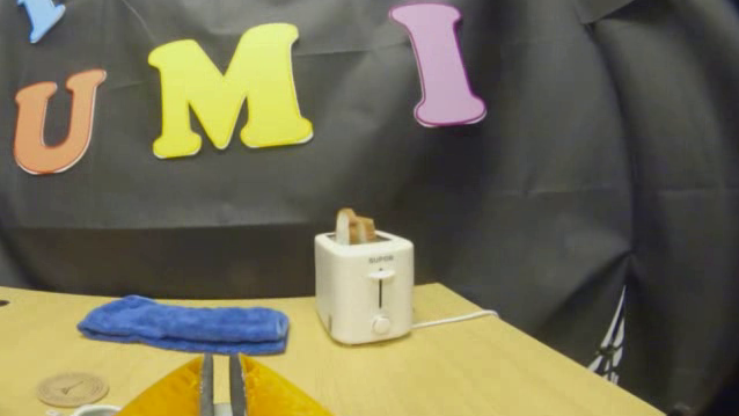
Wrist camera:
Query: Depth reading at the point at [247, 168]? [cm] Leave out the unit.
Result: 70.6
Query: Please tell me the depth of the point at [470, 291] as seen from the camera. [cm] Leave out the unit.
Result: 75.8
Query: Tell me how far into the scene the point at [244, 20] sits, measured from the camera. [cm] Leave out the unit.
Result: 72.4
Query: What depth would a depth sensor at the camera report for the point at [326, 108]? [cm] Leave out the unit.
Result: 71.9
